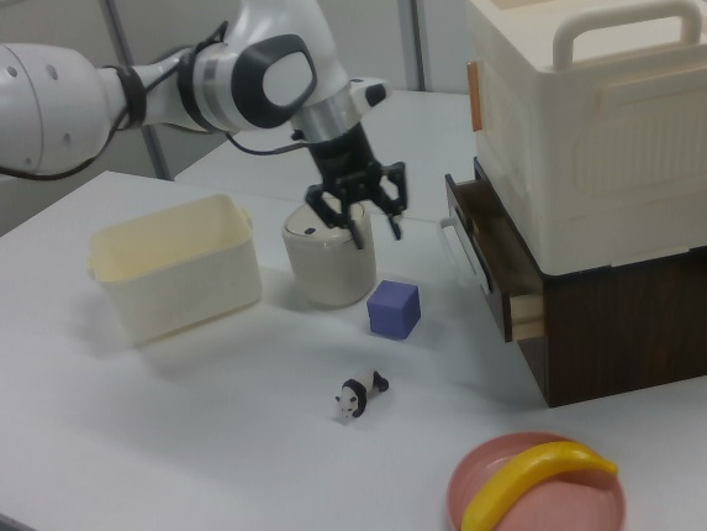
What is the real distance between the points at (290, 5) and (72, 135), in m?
0.30
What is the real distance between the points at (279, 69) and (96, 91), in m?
0.21
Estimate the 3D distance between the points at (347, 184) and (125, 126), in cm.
28.5
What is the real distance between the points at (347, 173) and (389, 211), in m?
0.09
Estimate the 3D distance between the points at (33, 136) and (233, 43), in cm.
26.0
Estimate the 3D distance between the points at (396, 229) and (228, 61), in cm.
32.8
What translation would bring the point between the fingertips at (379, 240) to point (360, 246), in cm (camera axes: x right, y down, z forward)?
-2.5, 0.8, -0.3
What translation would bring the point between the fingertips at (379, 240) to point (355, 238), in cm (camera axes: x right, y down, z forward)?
-3.1, -0.1, -1.2
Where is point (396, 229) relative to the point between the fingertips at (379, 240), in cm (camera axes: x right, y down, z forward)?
2.3, -1.4, -2.3
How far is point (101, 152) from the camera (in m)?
0.66
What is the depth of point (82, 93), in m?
0.61
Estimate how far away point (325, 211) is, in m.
0.99
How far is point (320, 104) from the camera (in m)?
0.86
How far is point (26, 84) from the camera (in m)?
0.59
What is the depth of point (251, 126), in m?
0.80
